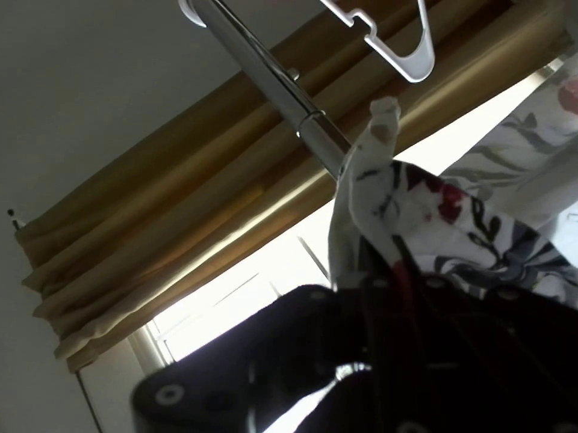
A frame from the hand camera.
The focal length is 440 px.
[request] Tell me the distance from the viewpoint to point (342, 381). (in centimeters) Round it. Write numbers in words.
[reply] nine centimetres
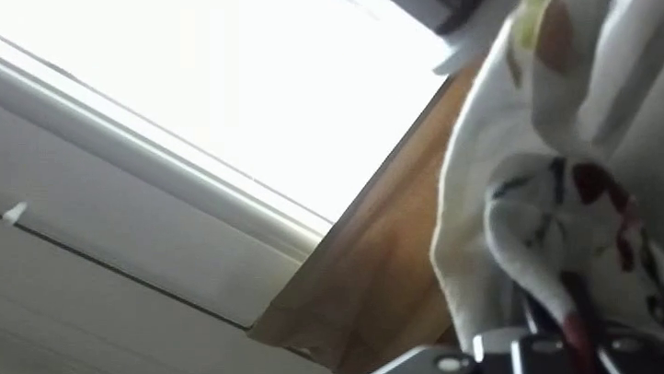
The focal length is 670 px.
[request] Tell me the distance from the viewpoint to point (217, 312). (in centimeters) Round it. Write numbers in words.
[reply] one hundred eleven centimetres
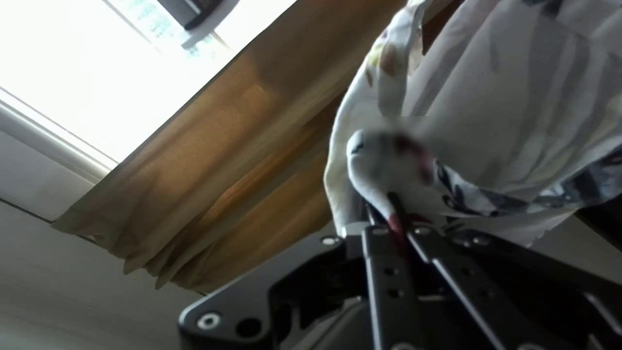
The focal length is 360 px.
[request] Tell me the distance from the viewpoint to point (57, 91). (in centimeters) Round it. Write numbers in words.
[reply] eighty-eight centimetres
